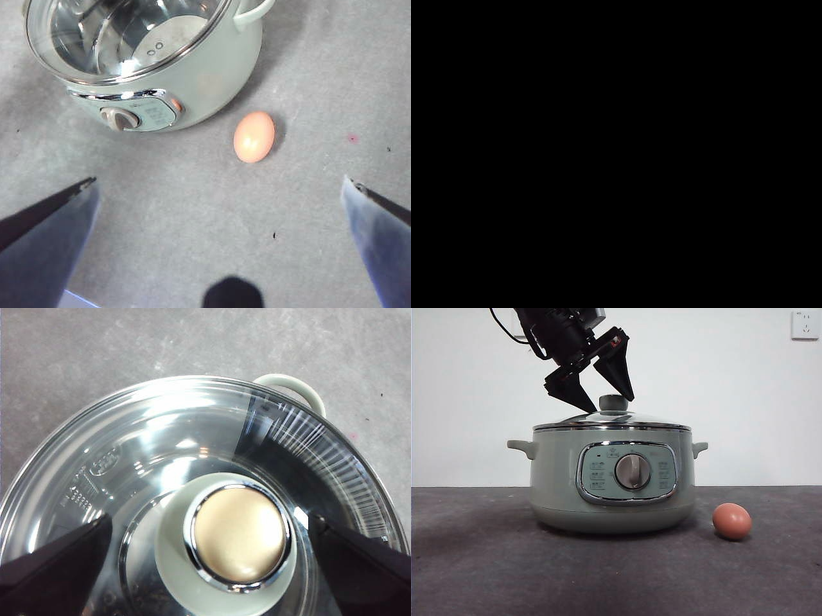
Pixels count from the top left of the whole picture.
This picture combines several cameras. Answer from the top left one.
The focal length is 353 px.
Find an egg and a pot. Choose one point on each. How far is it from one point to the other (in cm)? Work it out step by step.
Egg: pixel (254, 137), depth ≈ 37.3 cm
Pot: pixel (200, 81), depth ≈ 35.4 cm
Offset across the image ≈ 8.0 cm
Depth offset = 37.3 - 35.4 = 1.9 cm
Distance = sqrt(offset across the image^2 + depth offset^2) = sqrt(8.0^2 + 1.9^2) = 8.2 cm
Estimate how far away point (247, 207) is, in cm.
38.2
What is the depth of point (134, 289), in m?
0.377
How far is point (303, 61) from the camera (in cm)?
43.7
